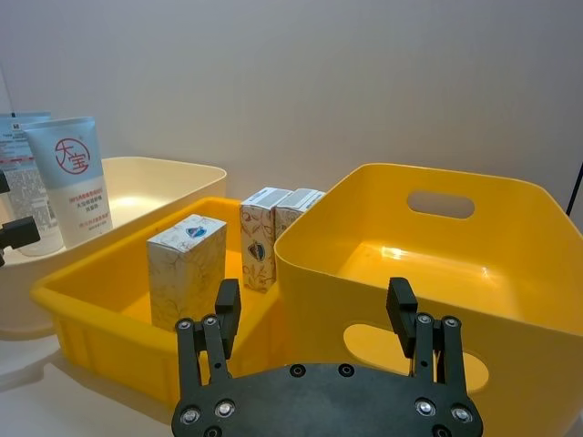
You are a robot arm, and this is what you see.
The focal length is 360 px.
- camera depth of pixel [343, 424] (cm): 10
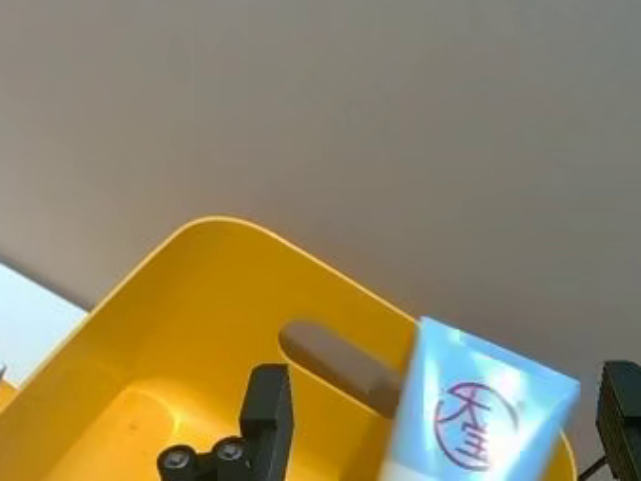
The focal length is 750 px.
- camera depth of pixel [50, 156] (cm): 37
